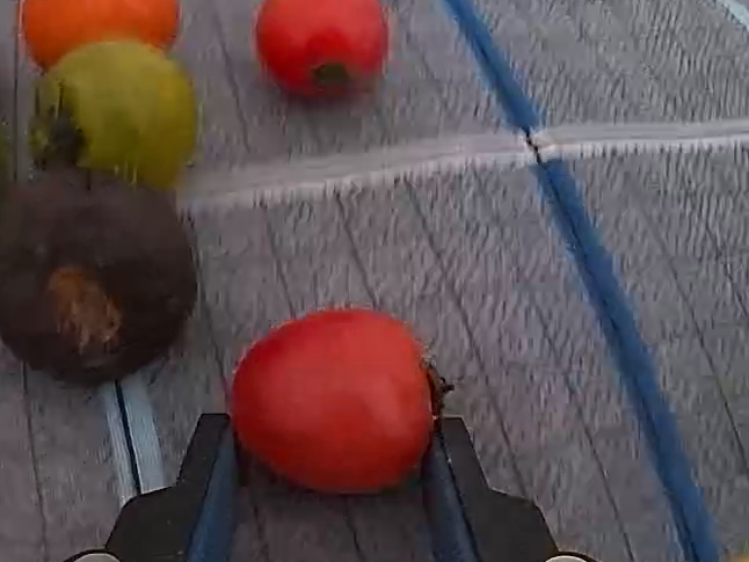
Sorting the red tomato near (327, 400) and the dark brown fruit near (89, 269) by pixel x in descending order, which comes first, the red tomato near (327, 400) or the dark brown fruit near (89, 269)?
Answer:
The red tomato.
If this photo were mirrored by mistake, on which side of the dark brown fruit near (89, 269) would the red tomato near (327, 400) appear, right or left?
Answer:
Left.
